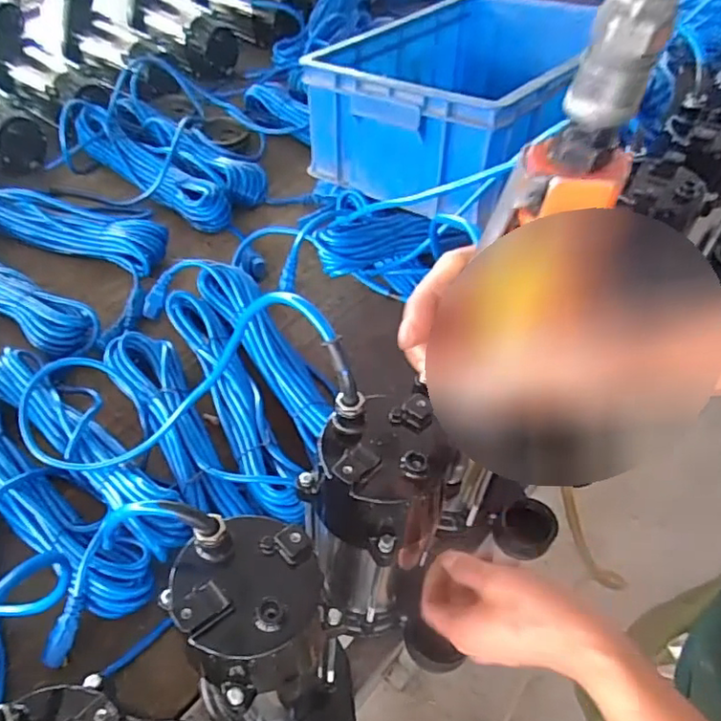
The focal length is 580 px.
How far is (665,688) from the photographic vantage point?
33.1 cm

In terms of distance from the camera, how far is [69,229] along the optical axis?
0.86 metres

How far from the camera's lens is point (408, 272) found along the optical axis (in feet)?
2.57

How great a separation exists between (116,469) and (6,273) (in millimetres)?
407

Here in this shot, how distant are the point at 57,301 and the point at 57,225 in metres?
0.19

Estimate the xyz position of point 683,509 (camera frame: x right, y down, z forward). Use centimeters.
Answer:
(83.0, 40.2, 155.6)

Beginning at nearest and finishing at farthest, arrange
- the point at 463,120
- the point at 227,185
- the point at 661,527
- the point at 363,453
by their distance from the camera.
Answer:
the point at 363,453 → the point at 463,120 → the point at 227,185 → the point at 661,527

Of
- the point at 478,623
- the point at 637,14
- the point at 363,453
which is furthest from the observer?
the point at 478,623

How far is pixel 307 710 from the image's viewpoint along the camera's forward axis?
0.43m

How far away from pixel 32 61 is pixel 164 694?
1139mm

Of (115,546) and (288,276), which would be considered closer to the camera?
(115,546)

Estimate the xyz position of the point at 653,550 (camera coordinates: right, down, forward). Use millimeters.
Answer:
(752, 504, 1523)

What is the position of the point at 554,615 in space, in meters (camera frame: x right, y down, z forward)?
(0.126, 0.169, 0.371)

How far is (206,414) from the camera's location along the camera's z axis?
674mm

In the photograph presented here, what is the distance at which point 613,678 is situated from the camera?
0.33m

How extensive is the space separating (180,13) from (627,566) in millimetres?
1622

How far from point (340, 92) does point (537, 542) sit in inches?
23.41

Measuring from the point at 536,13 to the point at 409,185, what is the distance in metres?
0.43

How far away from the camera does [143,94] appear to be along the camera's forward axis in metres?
1.15

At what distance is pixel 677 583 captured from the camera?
1457 mm

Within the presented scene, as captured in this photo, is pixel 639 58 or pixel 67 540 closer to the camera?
pixel 639 58

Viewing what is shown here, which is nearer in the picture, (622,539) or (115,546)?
(115,546)

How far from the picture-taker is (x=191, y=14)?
50.44 inches
